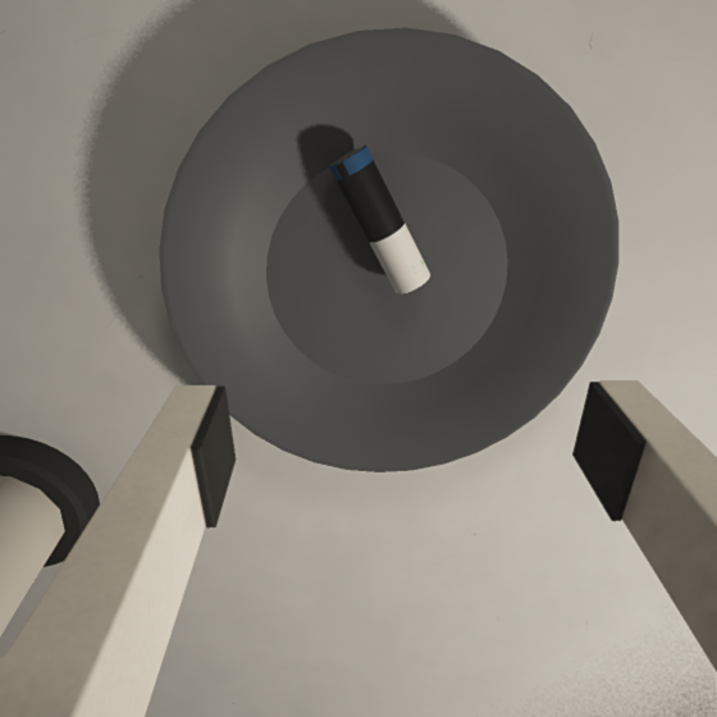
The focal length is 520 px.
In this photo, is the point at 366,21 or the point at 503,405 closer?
the point at 366,21

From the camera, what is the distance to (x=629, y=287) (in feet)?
0.88

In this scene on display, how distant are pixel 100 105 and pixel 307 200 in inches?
3.79

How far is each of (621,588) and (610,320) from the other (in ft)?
0.71

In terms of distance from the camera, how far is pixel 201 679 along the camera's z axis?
412 millimetres

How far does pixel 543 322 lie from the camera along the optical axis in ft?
0.86

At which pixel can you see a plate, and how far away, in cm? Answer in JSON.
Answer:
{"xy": [323, 293], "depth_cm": 26.2}

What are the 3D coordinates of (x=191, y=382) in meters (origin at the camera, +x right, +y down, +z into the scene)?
(-0.092, 0.013, 0.289)

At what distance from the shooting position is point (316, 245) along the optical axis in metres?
0.25

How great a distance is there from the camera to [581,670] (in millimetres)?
417

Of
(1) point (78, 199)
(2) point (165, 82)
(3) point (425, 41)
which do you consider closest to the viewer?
(3) point (425, 41)

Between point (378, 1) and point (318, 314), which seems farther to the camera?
point (318, 314)

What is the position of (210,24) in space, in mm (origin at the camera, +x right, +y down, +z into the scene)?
(-60, -136, 212)

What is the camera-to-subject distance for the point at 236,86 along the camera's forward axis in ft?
0.73

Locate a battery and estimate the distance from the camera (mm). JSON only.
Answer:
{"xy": [380, 219], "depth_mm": 226}

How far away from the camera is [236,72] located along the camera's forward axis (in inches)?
8.67

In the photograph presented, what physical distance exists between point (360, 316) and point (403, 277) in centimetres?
3.9

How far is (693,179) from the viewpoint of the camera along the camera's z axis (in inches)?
9.62

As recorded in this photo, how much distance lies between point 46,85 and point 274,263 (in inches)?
4.70
